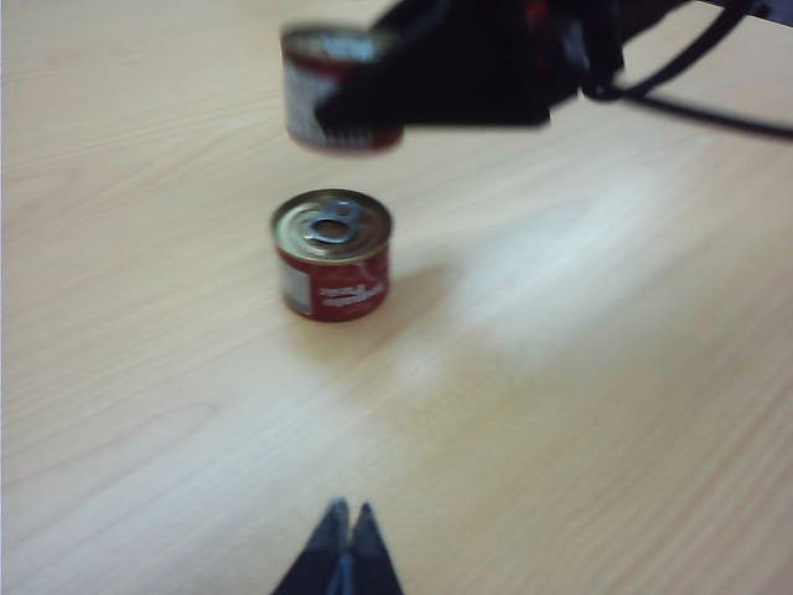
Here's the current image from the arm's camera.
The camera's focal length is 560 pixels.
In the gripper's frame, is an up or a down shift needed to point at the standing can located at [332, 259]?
down

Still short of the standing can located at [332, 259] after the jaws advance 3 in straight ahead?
yes

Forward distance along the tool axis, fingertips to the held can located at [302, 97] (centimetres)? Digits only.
17.2

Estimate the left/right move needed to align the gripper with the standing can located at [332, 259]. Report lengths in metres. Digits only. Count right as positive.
-0.023

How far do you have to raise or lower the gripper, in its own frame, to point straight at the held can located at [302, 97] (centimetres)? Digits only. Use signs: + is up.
4.0

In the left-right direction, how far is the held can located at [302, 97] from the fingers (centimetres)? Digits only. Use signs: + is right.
-3.4

